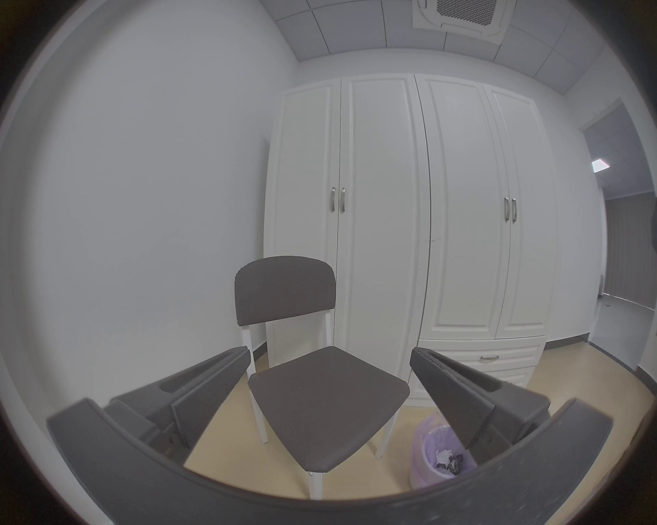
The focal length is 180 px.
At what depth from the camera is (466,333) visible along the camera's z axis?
2.138 feet

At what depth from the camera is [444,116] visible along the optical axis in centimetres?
58.2

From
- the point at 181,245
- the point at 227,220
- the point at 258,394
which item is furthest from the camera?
the point at 227,220

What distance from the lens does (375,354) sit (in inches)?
30.82

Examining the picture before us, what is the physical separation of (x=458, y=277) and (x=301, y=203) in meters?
0.78

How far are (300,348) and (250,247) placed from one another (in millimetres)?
685

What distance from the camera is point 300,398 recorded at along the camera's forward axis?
405 mm

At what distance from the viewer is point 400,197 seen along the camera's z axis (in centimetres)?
69.1

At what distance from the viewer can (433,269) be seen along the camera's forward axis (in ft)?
2.23

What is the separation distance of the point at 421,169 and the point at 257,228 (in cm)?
100.3

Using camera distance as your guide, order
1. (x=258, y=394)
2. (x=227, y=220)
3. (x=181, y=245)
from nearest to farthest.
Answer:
(x=258, y=394), (x=181, y=245), (x=227, y=220)

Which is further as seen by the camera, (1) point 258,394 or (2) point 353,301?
(2) point 353,301

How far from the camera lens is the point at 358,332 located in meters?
0.80

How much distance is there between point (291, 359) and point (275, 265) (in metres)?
0.65

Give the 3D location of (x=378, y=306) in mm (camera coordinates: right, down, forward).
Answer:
(222, 188, 760)

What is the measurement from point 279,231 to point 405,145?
28.36 inches

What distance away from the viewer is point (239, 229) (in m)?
0.97

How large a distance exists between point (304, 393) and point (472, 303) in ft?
2.48

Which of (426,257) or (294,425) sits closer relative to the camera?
(294,425)

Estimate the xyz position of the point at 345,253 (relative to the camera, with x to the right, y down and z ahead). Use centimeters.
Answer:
(7.4, -4.5, 78.0)

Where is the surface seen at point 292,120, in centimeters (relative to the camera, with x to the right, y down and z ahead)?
(-19.5, -77.9, 78.9)

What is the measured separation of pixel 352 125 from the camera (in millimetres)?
710

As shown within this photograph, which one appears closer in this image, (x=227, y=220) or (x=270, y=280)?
(x=270, y=280)
